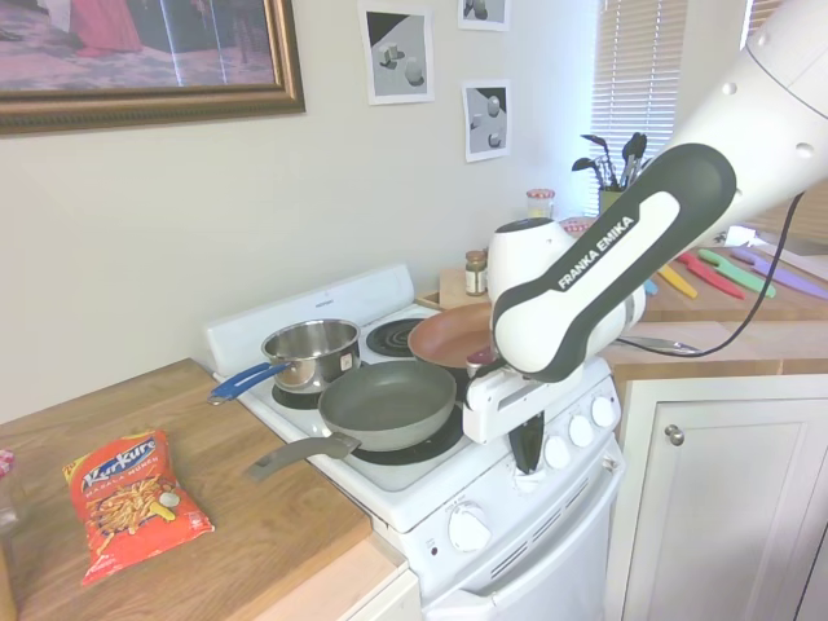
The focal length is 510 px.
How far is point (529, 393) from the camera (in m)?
0.64
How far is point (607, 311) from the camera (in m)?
0.42
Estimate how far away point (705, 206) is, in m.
0.35
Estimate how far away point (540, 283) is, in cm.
45.1
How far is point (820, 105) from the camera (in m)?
0.33
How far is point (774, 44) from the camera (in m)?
0.33
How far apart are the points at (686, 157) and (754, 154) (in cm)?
4.2
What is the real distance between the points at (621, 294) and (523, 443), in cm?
32.3
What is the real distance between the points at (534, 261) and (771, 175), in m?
0.24
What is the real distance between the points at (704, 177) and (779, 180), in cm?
5.1
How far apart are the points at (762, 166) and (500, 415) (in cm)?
37.5
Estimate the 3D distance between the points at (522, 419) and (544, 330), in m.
0.23
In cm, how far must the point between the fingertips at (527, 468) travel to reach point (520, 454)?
3.6
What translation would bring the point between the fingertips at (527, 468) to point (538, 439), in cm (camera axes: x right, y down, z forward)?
1.1, -4.7, -2.0
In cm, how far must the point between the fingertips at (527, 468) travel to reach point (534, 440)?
5.3
